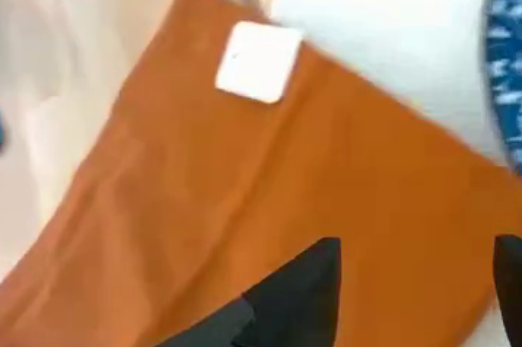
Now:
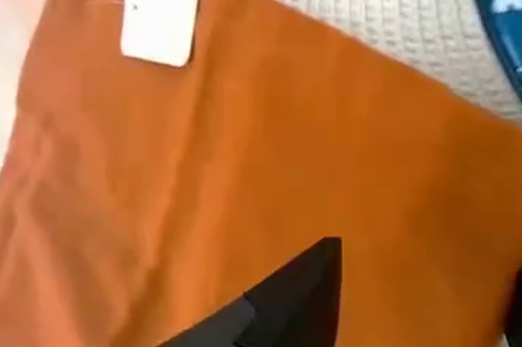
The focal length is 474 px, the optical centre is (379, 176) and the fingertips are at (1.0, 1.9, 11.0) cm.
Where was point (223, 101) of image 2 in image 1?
[299, 136]
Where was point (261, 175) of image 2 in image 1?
[321, 187]
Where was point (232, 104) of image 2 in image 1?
[306, 135]
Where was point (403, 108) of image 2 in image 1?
[434, 152]
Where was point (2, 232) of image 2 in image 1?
[80, 209]
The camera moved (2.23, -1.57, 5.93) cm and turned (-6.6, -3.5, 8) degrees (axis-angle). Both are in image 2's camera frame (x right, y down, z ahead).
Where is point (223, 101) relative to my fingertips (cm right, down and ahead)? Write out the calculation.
Match in image 1: (299, 136)
Lens distortion: small
Corrected for the turn = (299, 136) rotated by (6.6, 3.5, -8) degrees = (319, 91)
Shift in x = 319 - 223 = 96 px
Pixels from centre = 319 - 379 = -60 px
Depth = (focal length * move right - pixels from centre * move ahead) / shift = (474 * 2.23 - (-60) * 5.93) / 96 = (1057.02 - (-355.8)) / 96 = 1412.82 / 96 = 14.7 cm
Right of the camera = (x - centre x) * depth / focal length = (223 - 379) * 14.7 / 474 = -4.8 cm
Down from the camera = (y - centre y) * depth / focal length = (101 - 176) * 14.7 / 474 = -2.3 cm
Offset = (right, down, depth) - fingertips = (-4.8, -2.3, 14.7) - (1.0, 1.9, 11.0) = (-5.8, -4.2, 3.7) cm
Would the fingertips close on that exact spot? no
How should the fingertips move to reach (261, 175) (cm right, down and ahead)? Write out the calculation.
Match in image 1: (321, 187)
Lens distortion: small
Corrected for the turn = (321, 187) rotated by (6.6, 3.5, -8) degrees = (348, 138)
Shift in x = 348 - 261 = 87 px
Pixels from centre = 348 - 379 = -31 px
Depth = (focal length * move right - pixels from centre * move ahead) / shift = (474 * 2.23 - (-31) * 5.93) / 87 = (1057.02 - (-183.83)) / 87 = 1240.85 / 87 = 14.3 cm
Right of the camera = (x - centre x) * depth / focal length = (261 - 379) * 14.3 / 474 = -3.6 cm
Down from the camera = (y - centre y) * depth / focal length = (175 - 176) * 14.3 / 474 = 0.0 cm
Offset = (right, down, depth) - fingertips = (-3.6, 0.0, 14.3) - (1.0, 1.9, 11.0) = (-4.6, -1.9, 3.3) cm
Would the fingertips close on that exact spot? no
